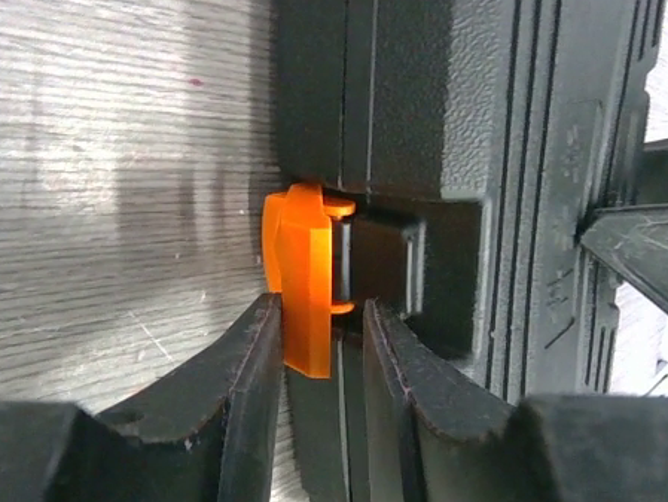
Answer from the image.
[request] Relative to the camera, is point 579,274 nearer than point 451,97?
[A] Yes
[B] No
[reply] [B] No
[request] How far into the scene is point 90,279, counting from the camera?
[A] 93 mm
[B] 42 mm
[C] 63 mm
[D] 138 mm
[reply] [D] 138 mm
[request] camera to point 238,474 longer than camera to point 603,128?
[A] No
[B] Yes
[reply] [A] No
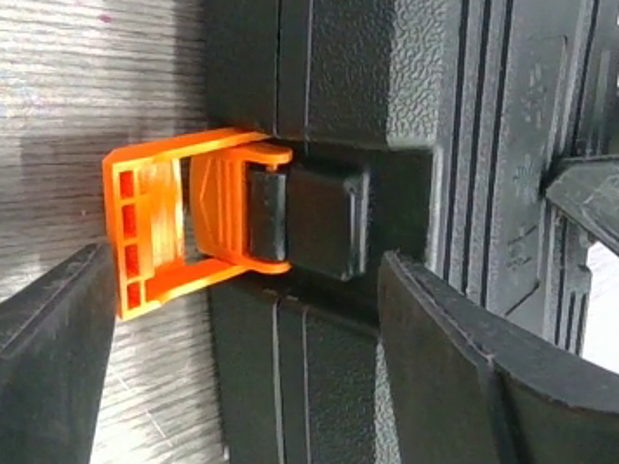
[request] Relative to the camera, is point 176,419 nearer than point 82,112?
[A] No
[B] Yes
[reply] [A] No
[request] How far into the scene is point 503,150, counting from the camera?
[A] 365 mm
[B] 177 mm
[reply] [B] 177 mm
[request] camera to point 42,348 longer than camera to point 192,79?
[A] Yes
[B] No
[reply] [B] No
